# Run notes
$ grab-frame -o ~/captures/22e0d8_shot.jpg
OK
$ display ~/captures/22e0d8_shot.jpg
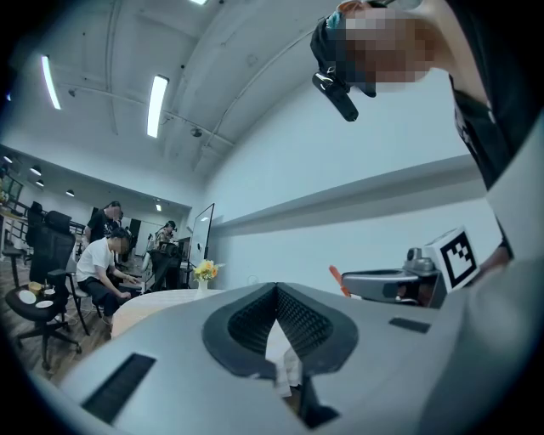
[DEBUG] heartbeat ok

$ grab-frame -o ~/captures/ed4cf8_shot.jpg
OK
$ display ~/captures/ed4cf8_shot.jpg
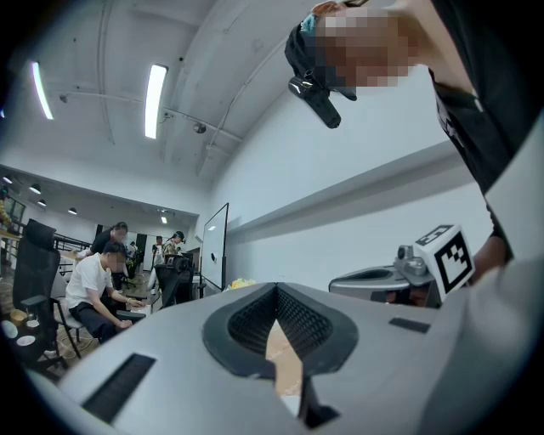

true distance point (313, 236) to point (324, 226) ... 0.3 ft.
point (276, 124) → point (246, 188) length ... 2.6 ft.
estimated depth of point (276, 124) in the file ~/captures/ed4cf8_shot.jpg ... 4.0 ft.
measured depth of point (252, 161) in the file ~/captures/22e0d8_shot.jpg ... 4.7 ft.
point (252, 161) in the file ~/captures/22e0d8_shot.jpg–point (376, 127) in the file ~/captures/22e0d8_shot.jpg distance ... 4.1 ft.
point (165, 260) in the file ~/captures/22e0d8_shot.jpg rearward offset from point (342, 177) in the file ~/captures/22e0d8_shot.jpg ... 2.2 ft.
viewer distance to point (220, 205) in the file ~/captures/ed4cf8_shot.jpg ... 6.8 ft.
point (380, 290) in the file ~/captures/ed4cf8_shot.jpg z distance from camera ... 0.4 ft.
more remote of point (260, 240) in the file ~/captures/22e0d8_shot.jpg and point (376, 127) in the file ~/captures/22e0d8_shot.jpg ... Point (260, 240) in the file ~/captures/22e0d8_shot.jpg.
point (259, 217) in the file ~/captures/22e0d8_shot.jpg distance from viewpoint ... 4.3 ft.
